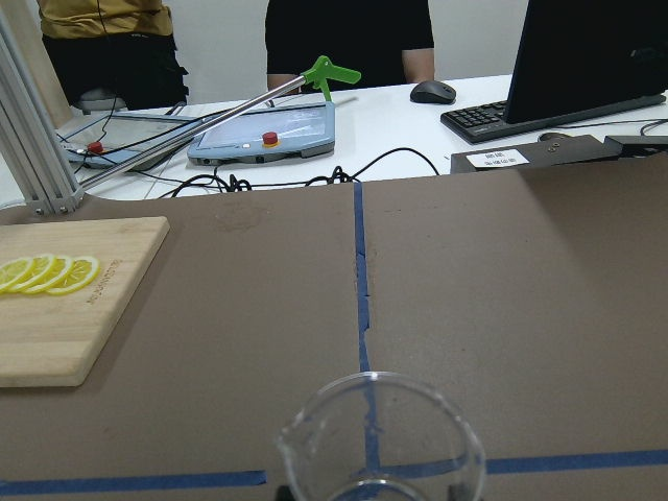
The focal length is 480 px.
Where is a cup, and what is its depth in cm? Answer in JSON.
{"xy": [377, 435], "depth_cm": 30.7}
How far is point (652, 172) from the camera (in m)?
0.59
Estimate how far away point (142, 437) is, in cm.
35.8
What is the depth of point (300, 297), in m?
0.47
